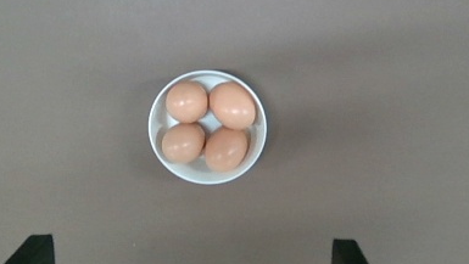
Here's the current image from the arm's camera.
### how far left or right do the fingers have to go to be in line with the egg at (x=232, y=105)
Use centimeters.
right 1.7

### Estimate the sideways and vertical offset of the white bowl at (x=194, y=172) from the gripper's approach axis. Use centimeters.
left 2.2, down 7.8

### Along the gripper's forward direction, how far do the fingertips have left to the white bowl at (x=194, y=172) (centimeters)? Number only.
32.1

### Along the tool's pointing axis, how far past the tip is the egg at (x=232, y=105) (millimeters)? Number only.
308

